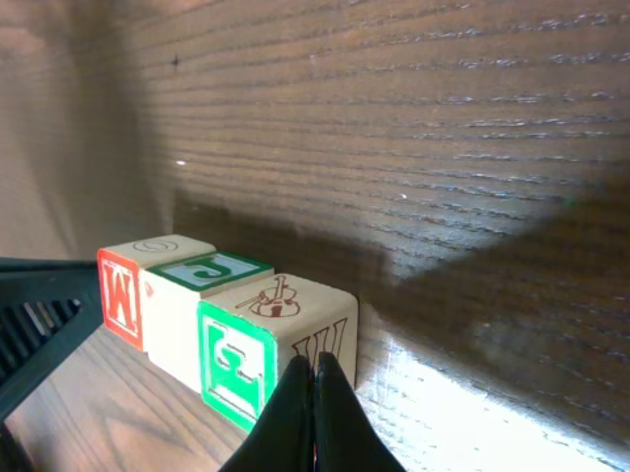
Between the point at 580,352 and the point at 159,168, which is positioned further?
the point at 159,168

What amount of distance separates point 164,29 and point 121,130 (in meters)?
0.052

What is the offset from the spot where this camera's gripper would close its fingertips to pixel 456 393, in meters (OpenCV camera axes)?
(0.035, 0.001, 0.002)

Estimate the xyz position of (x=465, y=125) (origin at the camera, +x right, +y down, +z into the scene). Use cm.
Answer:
(3.0, -2.2, 8.6)

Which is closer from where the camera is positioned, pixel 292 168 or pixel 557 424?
pixel 557 424

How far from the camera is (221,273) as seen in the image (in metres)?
0.122

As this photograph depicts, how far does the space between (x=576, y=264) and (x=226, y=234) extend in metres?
0.102

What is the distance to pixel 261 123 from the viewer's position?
0.124m

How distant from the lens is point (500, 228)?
0.278 ft

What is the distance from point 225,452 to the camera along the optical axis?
16.8cm

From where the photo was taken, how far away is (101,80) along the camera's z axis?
0.187 meters

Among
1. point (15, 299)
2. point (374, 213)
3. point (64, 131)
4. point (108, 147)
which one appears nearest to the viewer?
point (374, 213)

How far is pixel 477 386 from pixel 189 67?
0.129 meters

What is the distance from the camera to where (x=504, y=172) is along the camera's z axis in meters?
0.083

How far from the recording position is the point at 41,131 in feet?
0.813

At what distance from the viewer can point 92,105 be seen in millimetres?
196

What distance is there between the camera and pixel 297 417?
66mm

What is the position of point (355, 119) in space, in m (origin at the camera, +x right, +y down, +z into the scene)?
(0.010, -0.028, 0.103)

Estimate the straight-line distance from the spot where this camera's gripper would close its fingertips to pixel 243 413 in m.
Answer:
0.018

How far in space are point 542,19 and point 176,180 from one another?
0.413 ft

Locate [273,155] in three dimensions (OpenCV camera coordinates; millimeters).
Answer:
(-12, -23, 123)

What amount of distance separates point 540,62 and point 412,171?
0.103 feet

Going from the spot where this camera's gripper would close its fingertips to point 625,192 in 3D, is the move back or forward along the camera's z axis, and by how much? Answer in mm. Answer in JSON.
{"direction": "back", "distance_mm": 24}

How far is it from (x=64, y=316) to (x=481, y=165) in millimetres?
147

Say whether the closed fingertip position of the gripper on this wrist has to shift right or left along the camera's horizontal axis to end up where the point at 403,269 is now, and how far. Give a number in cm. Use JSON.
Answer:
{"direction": "right", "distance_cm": 2.3}

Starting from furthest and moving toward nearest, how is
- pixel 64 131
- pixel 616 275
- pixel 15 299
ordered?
pixel 64 131
pixel 15 299
pixel 616 275
